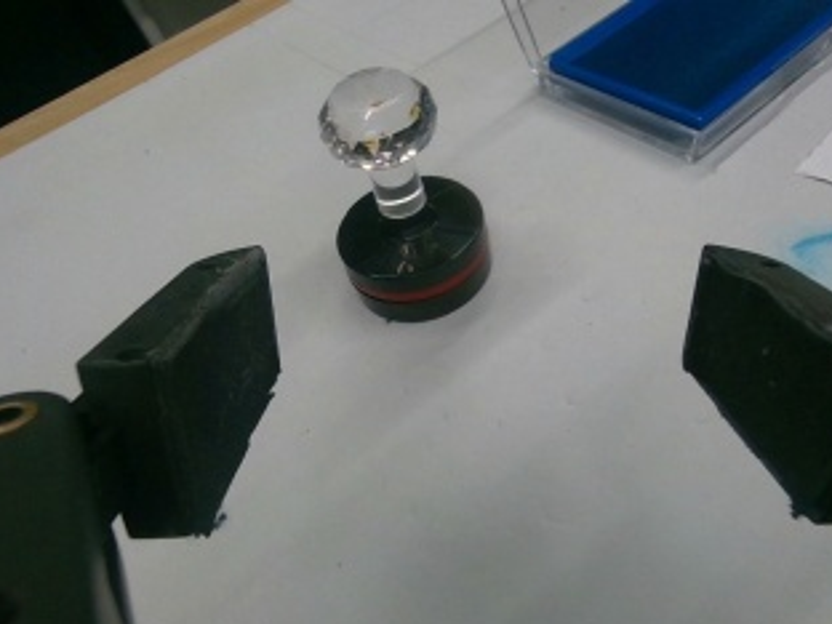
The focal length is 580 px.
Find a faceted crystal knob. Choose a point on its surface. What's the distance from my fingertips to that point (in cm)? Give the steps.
Where the fingertips would meet: at (479, 296), depth ≈ 10.8 cm
Faceted crystal knob: at (380, 110), depth ≈ 16.2 cm
Forward = object depth - fingertip depth = 16.2 - 10.8 = 5.4 cm
Right of the fingertips ≈ -2.6 cm
Down from the fingertips ≈ -5.4 cm
Distance = √(forward² + right² + down²) = √(5.4² + (-2.6)² + (-5.4)²) = 8.1 cm
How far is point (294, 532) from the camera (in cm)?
16.7
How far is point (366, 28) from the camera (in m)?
0.354
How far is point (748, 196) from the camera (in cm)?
21.1
